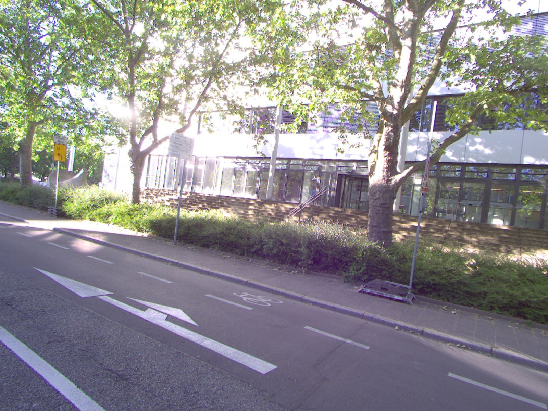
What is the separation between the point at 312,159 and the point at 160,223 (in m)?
13.7

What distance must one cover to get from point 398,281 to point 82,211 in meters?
13.2

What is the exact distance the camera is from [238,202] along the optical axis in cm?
2058

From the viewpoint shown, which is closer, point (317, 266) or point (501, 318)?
point (501, 318)

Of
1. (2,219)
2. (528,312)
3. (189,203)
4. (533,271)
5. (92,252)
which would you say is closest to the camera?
(528,312)

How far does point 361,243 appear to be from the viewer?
848 centimetres

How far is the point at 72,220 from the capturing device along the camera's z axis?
47.9ft

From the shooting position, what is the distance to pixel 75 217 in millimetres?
14845

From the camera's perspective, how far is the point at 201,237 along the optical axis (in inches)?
434

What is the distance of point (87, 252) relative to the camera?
8.58 m

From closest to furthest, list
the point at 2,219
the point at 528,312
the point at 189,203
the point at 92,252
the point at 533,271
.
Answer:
the point at 528,312 < the point at 533,271 < the point at 92,252 < the point at 2,219 < the point at 189,203

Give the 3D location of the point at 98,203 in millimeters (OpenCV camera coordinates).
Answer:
(-7624, -68, 14780)

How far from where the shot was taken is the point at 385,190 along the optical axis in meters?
8.55

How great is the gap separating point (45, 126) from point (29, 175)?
128 inches

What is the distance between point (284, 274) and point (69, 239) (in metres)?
6.88

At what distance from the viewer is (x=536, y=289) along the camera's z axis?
6.79 metres

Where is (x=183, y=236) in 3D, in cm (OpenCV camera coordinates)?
(-311, 101, 1155)

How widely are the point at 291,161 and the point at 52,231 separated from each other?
2082 cm

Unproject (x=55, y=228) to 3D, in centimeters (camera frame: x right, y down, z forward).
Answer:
(-769, 80, 1193)

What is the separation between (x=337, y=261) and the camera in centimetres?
855

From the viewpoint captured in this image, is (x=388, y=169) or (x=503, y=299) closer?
(x=503, y=299)

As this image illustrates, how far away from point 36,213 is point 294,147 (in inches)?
620

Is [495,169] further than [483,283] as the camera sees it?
Yes
